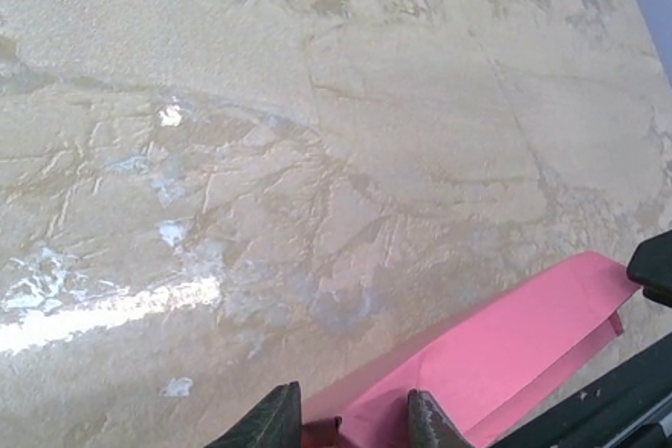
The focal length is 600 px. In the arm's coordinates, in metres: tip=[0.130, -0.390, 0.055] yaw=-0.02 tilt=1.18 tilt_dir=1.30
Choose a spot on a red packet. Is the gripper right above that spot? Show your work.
Red packet: pixel (489, 363)
Spot straight below the gripper: (352, 409)
Gap right in the image ≈ 0.038 m
Gap up in the image ≈ 0.014 m
Image right, in the arm's axes = (cos(yaw), sin(yaw)) = (cos(-0.02), sin(-0.02)) = (1.000, -0.020)
Image up, in the arm's axes = (-sin(yaw), cos(yaw)) = (0.020, 1.000)
Move = gap right × image right + gap up × image up = 0.038 × (1.000, -0.020) + 0.014 × (0.020, 1.000) = (0.038, 0.013) m
Goal = tip + move = (0.130, -0.390) + (0.038, 0.013) = (0.168, -0.377) m
Length of the move = √(0.038² + 0.013²) = 0.040 m
Lined up (within 0.02 m)? 0.040 ≥ 0.02, so no
